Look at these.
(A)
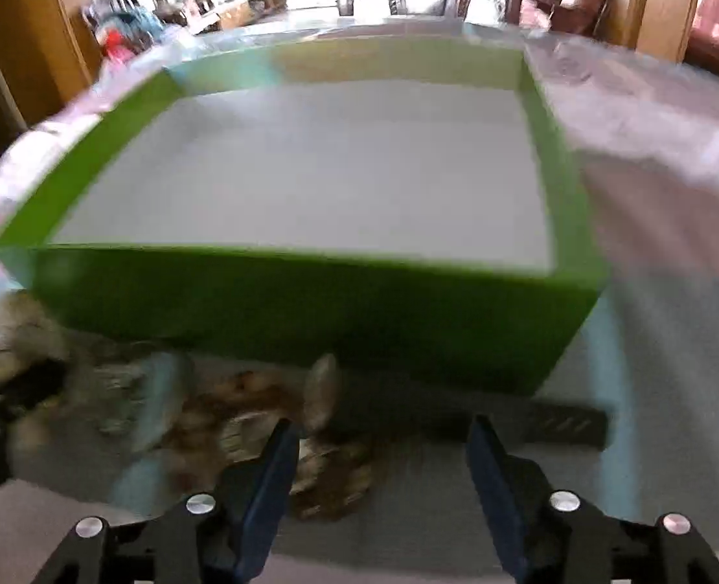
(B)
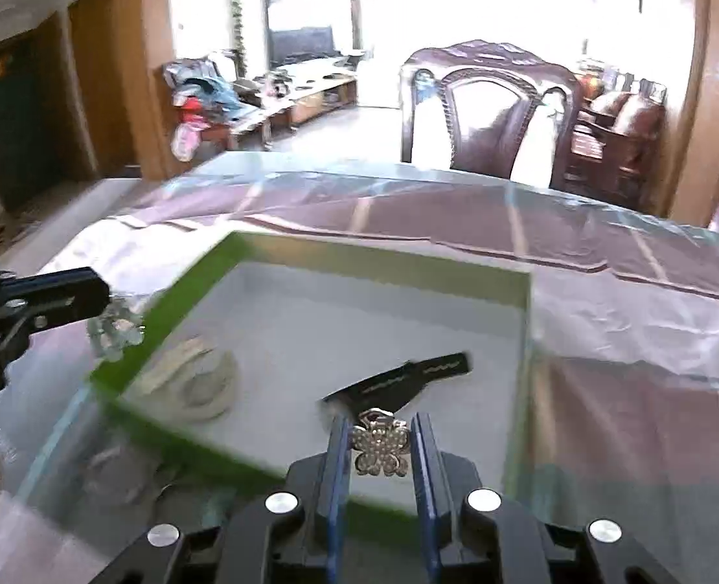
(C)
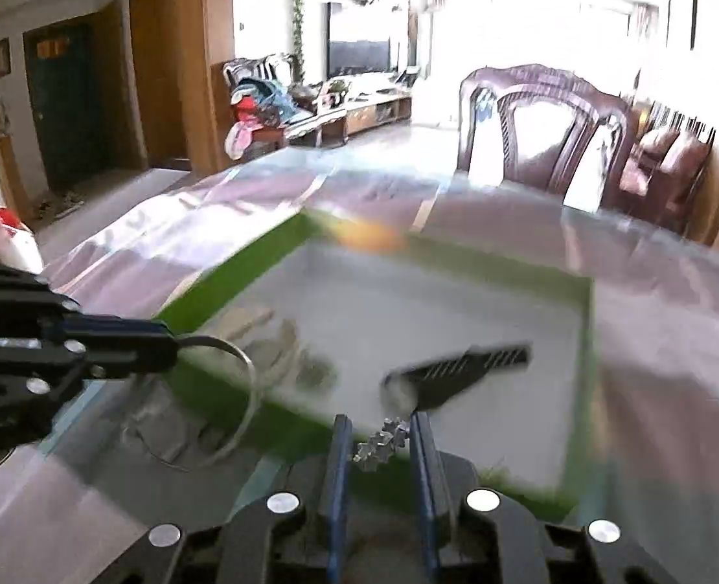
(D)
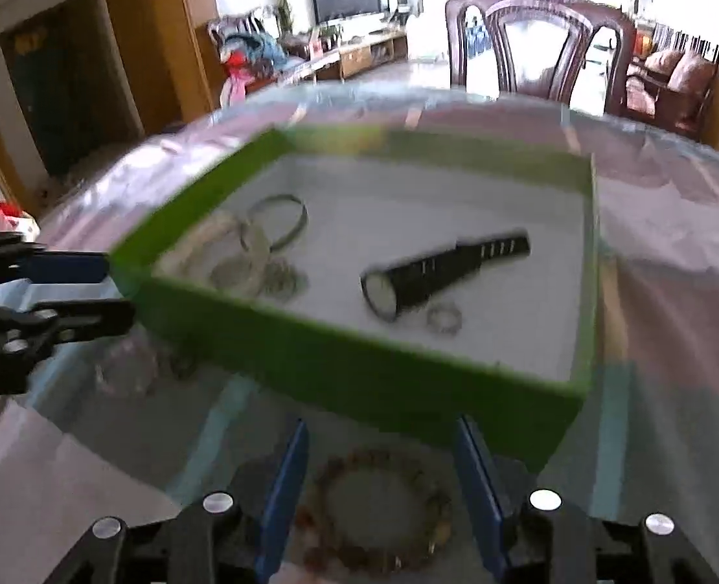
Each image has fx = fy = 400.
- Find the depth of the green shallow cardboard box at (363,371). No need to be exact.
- About 157 millimetres from the camera.
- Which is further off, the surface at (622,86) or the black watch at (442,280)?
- My answer is the surface at (622,86).
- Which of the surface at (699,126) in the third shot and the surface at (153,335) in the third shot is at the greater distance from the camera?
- The surface at (699,126) in the third shot sits farther back.
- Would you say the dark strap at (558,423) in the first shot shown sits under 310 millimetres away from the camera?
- yes
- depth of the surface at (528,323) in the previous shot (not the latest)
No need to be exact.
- Looks like 325 millimetres.
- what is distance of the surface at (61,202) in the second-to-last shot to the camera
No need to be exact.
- 2874 millimetres, roughly.
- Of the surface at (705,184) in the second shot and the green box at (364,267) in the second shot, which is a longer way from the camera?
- The surface at (705,184) in the second shot is further.
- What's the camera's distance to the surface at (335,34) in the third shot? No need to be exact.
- The depth is 3743 millimetres.
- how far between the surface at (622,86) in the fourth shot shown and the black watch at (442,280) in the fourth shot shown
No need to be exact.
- About 810 millimetres, straight-line.
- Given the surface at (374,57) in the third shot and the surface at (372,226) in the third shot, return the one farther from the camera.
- My answer is the surface at (374,57) in the third shot.
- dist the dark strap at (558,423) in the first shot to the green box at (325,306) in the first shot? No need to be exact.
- Looks like 98 millimetres.
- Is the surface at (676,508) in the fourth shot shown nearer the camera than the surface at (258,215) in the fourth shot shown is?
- yes
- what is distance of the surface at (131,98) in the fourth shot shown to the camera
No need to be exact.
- 3322 millimetres from the camera.
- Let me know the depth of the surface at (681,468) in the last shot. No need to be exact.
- 139 millimetres, roughly.
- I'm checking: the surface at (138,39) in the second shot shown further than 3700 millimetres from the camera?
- no
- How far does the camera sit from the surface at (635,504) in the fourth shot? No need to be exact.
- 135 millimetres.
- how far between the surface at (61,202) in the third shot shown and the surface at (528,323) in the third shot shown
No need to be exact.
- Straight line: 3980 millimetres.
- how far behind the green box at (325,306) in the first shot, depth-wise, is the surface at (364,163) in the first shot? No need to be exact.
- 116 millimetres.
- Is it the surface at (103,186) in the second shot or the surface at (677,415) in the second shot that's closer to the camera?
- The surface at (677,415) in the second shot is closer.
